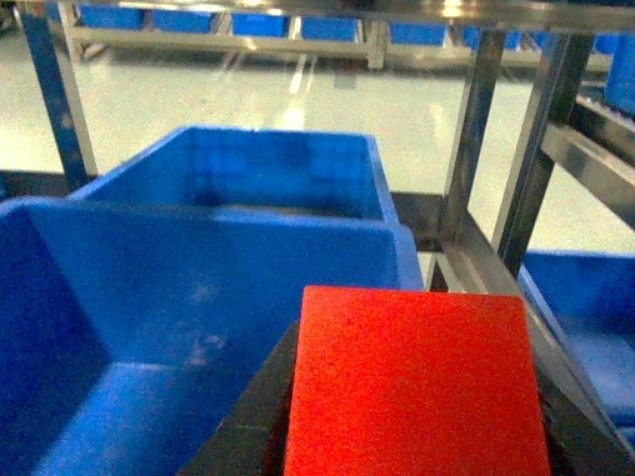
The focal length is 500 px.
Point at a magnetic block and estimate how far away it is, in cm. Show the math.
Pixel: (414, 401)
Opposite edges: (291, 396), (539, 396)
Apparent size = 539 − 291 = 248 px
Physical size ≈ 3.5 cm
Distance = focal length × physical size / apparent size = 500 × 3.5 / 248 = 7.1 cm
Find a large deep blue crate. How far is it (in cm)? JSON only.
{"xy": [89, 334], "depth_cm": 49.2}
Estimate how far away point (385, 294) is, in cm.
7.6
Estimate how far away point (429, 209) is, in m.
0.90
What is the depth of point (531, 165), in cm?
81.3
